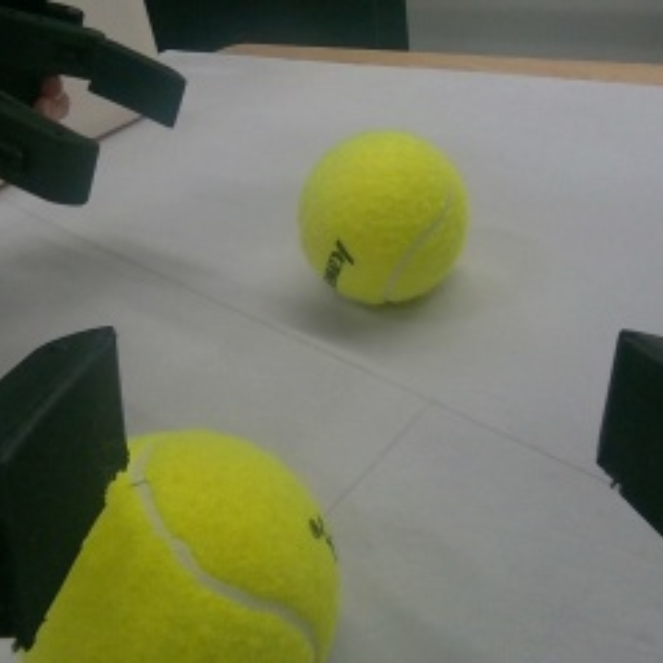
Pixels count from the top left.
Question: For my lab report, what is the width of the yellow-green tennis ball seen at (382, 203)?
Answer: 2.5 inches

Question: Say the depth of the yellow-green tennis ball seen at (382, 203).
Answer: 8.2 inches

